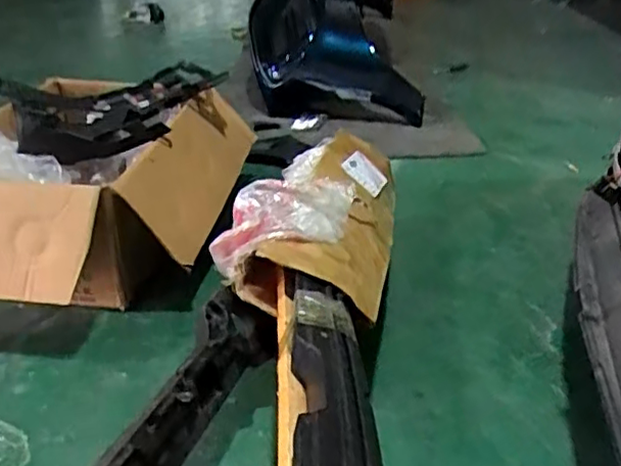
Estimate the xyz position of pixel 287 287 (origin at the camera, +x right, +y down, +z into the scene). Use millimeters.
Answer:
(-37, 87, 1015)

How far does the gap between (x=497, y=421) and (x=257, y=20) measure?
161.5cm

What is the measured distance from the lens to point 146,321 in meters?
1.27

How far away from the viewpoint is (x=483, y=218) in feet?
5.14

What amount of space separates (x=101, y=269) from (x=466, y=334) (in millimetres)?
722

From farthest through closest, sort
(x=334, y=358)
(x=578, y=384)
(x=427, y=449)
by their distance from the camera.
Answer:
(x=578, y=384)
(x=427, y=449)
(x=334, y=358)

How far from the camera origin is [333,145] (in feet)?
4.59

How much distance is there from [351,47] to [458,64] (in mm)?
428

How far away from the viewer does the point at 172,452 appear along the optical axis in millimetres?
837

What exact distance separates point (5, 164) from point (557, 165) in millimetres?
1523

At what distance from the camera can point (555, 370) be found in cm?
115.4

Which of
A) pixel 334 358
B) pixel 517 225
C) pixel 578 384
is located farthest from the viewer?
pixel 517 225

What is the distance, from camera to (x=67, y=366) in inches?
46.18

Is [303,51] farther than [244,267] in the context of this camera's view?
Yes

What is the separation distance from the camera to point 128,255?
1.23m

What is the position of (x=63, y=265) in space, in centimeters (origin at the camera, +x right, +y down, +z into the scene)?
(-44.5, 5.8, 114.9)

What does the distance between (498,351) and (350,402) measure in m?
0.57

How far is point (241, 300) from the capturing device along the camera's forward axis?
3.403 ft

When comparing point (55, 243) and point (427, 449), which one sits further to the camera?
point (55, 243)

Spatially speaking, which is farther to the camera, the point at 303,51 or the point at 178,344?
the point at 303,51

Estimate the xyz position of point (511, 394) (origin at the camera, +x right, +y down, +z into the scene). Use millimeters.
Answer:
(339, 273, 1075)

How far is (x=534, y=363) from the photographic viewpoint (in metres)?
1.17

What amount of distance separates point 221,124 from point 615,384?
3.801 feet
